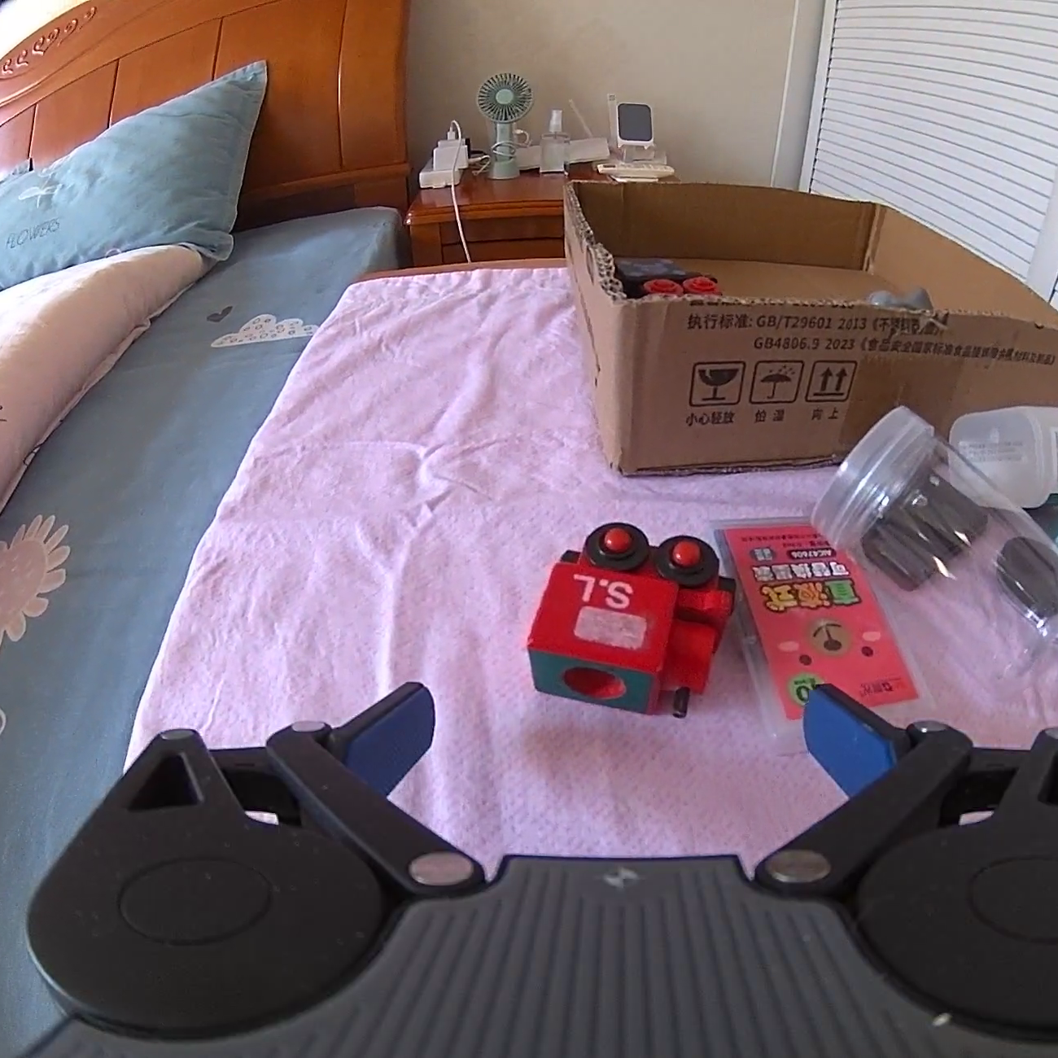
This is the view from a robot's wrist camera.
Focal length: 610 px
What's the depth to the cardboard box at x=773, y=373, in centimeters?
21.7cm

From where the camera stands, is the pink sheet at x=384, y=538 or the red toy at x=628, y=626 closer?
The red toy

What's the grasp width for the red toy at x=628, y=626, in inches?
2.0in

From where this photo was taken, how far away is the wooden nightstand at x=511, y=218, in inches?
32.0in

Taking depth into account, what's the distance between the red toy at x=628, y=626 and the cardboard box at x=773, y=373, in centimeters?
11.9cm

